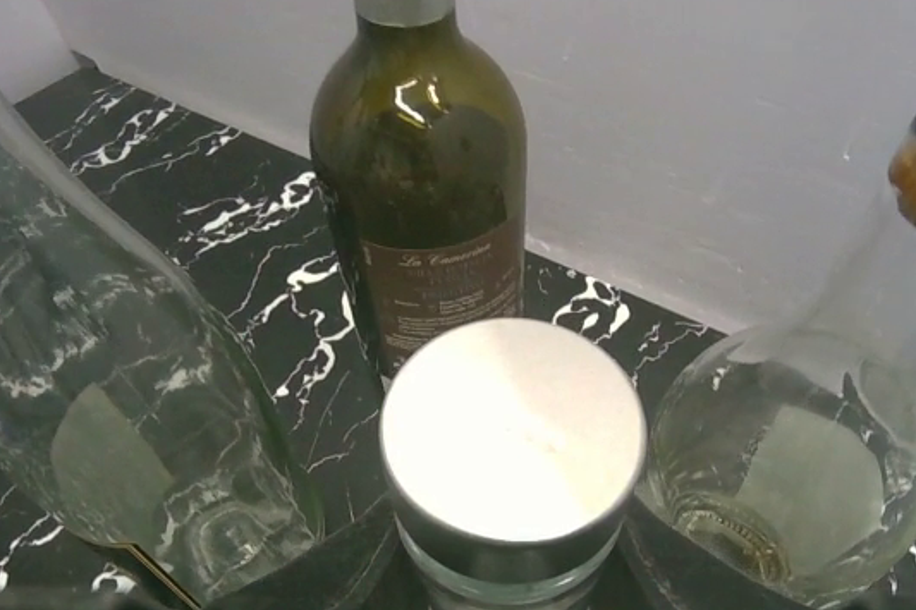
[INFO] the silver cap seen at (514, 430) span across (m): 0.03
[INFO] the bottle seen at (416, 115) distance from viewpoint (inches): 8
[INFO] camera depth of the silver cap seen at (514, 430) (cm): 9
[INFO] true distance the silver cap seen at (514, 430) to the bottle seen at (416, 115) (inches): 6
